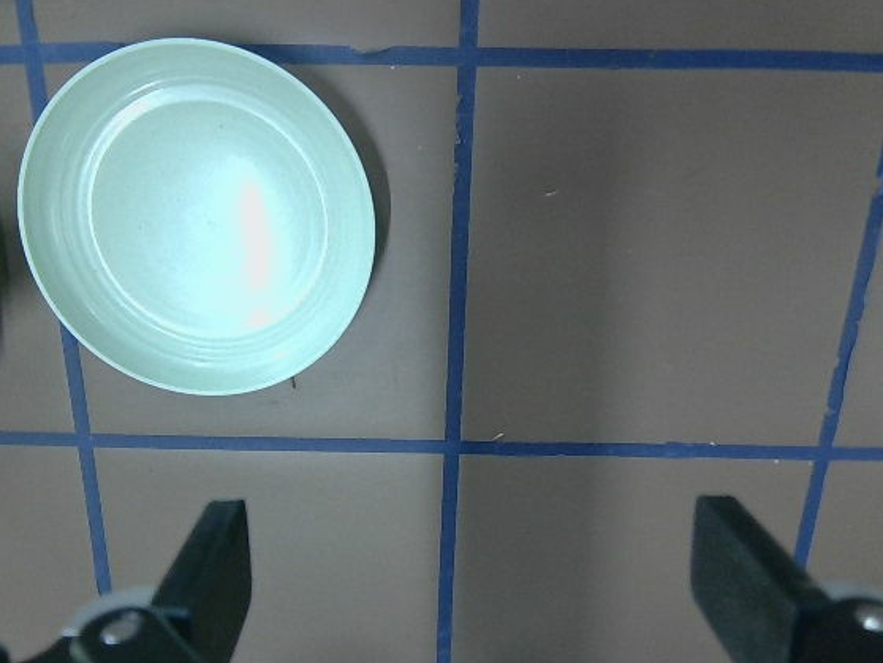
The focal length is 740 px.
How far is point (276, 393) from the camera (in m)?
0.464
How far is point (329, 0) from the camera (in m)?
0.390
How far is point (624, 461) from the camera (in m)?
0.476
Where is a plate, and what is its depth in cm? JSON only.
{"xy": [198, 220], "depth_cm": 42.4}
